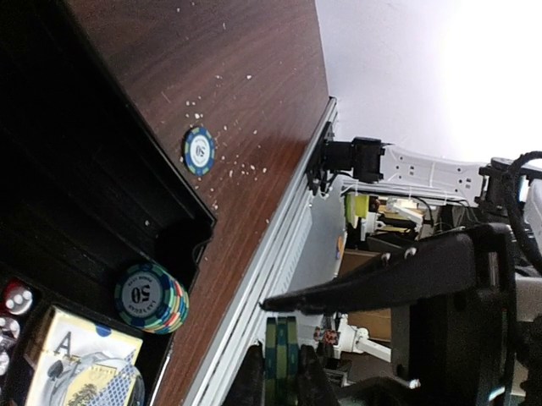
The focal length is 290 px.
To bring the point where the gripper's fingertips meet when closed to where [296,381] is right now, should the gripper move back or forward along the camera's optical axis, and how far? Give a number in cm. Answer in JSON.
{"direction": "back", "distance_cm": 1.8}

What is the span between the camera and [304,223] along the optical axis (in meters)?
0.529

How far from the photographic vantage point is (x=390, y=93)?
621mm

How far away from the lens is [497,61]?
0.465 m

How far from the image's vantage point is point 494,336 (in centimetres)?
8.2

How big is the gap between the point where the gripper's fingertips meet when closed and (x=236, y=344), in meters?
0.261

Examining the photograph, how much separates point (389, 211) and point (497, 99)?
896 millimetres

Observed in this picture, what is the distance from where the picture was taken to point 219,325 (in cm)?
28.5

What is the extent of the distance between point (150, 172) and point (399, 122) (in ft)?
2.211

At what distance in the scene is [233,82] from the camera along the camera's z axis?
0.264m

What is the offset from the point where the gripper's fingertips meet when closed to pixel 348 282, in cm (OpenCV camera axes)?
(2.4, -2.7, 0.6)

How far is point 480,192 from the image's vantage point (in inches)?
14.64

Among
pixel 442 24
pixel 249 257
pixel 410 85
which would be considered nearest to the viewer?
pixel 249 257

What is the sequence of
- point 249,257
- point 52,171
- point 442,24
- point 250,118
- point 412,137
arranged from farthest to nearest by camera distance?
point 412,137
point 442,24
point 249,257
point 250,118
point 52,171

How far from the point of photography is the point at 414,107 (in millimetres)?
626

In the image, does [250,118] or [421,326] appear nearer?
[421,326]

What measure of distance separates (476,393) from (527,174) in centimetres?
37.8

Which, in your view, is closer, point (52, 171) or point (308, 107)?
point (52, 171)

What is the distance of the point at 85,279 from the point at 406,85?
2.325 ft

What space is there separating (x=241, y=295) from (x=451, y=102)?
25.66 inches

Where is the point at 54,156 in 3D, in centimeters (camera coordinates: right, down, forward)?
(-10.9, -2.7, 10.8)

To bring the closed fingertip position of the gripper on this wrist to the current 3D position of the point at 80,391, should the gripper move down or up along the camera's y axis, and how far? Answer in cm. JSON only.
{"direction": "down", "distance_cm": 3.8}

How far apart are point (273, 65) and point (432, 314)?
0.343 metres

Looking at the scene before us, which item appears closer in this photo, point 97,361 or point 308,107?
point 97,361

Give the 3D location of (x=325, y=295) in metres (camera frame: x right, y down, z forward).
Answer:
(0.016, 0.029, 0.096)

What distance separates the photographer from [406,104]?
2.060ft

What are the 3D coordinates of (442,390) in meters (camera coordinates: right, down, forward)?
(0.072, 0.078, 0.094)
